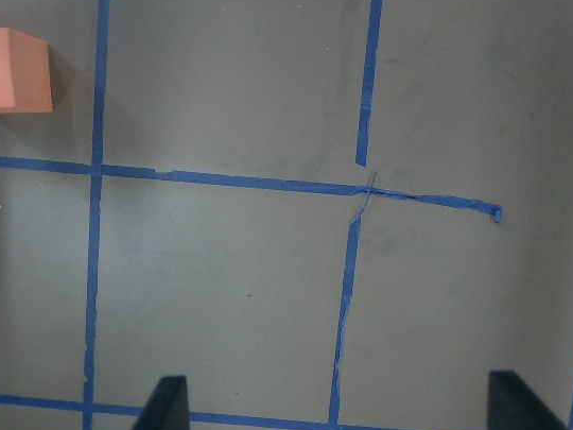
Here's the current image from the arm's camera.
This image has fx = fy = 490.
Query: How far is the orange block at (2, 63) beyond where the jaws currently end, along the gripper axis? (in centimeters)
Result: 23.9
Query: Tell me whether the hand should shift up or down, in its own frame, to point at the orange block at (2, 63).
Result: up
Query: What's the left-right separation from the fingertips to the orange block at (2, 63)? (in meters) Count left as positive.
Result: 0.246
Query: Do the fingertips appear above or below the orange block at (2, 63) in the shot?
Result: below
